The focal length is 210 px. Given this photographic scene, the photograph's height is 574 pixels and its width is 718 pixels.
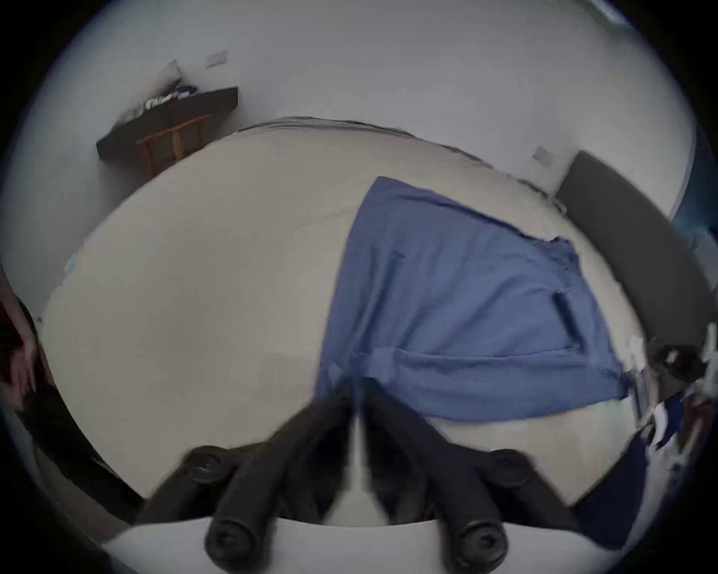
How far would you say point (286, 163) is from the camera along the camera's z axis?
1.366 ft

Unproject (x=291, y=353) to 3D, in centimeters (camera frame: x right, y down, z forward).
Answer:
(-6.3, 6.1, 18.4)

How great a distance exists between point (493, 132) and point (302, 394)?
1.50m

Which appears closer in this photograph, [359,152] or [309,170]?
[309,170]

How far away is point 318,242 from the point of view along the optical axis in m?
0.28

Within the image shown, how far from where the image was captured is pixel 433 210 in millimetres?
386

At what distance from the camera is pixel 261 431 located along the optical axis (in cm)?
13.8

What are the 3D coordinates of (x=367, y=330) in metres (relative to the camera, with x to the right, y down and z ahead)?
(0.008, 0.042, 0.206)

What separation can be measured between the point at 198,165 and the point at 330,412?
2.009 feet

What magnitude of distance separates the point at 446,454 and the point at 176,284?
0.956ft

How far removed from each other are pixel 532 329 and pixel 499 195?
0.62 metres

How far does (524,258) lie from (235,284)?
0.51 m

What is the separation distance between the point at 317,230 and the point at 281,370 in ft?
0.64

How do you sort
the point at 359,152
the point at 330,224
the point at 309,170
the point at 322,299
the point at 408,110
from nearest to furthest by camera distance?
the point at 322,299 → the point at 330,224 → the point at 309,170 → the point at 359,152 → the point at 408,110

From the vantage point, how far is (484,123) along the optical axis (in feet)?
2.77

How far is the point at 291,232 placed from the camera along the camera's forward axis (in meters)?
0.28

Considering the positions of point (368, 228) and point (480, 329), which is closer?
point (480, 329)

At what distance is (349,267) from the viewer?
0.837 ft

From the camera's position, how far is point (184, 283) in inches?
7.79

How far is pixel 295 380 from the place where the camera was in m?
0.17

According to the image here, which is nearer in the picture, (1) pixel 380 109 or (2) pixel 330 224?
(2) pixel 330 224

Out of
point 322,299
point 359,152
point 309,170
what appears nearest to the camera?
point 322,299

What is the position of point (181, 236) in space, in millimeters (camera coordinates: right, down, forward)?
(-264, -76, 237)
